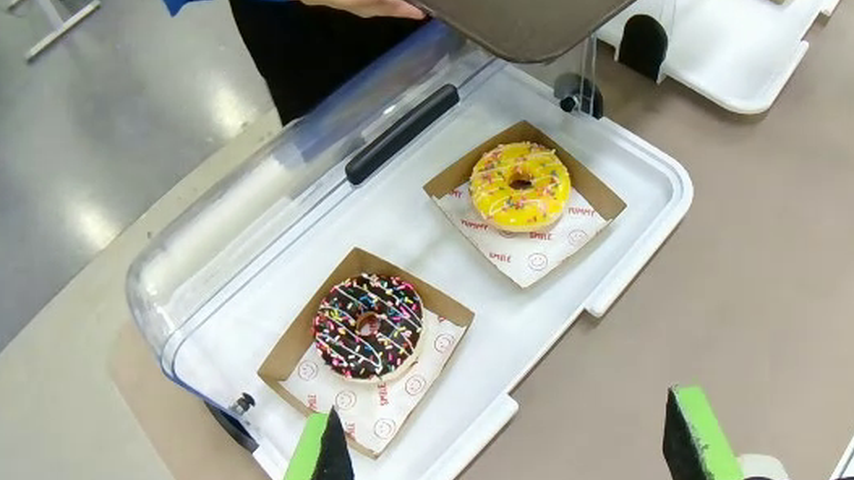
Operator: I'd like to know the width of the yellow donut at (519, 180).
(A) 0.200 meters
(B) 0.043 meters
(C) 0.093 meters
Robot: (C)
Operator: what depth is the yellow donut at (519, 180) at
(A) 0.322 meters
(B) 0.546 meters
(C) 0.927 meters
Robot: (B)
